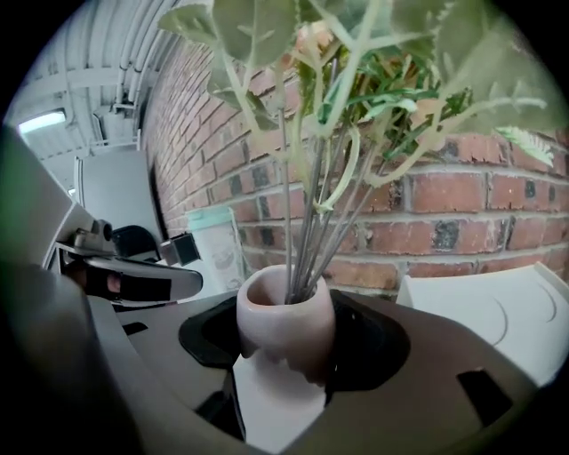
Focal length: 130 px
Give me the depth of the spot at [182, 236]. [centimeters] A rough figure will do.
46 cm
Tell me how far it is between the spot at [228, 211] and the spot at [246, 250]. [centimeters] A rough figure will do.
14 cm
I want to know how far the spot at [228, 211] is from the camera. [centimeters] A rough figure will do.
20 cm
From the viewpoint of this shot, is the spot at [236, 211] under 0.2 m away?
no
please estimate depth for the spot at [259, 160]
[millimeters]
220 mm
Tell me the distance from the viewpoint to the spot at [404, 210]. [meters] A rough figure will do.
0.13 m
